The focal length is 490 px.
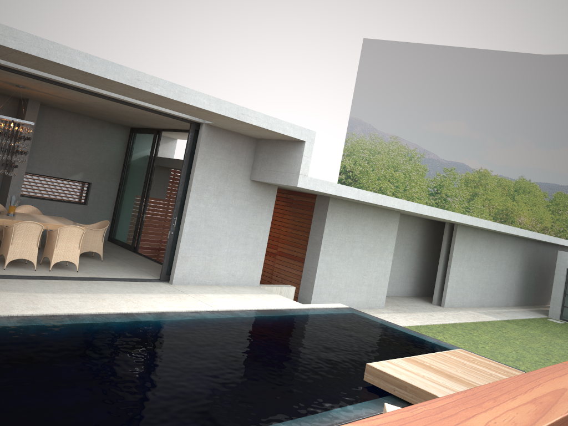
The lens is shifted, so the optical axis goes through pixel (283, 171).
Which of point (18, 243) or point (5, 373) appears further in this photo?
point (18, 243)

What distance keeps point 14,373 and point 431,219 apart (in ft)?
54.6

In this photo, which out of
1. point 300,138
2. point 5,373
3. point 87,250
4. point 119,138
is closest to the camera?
point 5,373

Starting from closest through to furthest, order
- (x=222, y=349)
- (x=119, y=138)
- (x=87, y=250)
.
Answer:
(x=222, y=349) < (x=87, y=250) < (x=119, y=138)

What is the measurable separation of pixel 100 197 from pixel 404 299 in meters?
10.9

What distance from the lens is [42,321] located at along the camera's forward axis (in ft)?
20.1

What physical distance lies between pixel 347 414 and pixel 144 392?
2062 mm

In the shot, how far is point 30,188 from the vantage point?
12.4 m

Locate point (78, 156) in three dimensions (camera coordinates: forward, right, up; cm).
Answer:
(1296, -543, 42)

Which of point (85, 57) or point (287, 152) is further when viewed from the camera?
point (287, 152)

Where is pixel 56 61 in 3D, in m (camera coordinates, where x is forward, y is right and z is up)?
(6.45, -2.99, 1.45)

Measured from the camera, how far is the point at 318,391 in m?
5.53

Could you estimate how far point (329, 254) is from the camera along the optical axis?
12.8m

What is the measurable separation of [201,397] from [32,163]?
374 inches

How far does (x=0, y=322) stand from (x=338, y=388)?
408 centimetres

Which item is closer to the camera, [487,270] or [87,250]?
[87,250]

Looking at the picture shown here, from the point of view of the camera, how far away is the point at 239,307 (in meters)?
8.86

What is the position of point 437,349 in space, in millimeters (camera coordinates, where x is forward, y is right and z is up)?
(8469, 2650, -3073)

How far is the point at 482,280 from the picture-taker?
63.0ft

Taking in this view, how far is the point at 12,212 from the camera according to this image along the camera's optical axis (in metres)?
15.6

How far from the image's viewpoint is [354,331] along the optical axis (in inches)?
342

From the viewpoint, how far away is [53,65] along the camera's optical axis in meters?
6.68

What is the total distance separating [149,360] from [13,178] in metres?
7.67
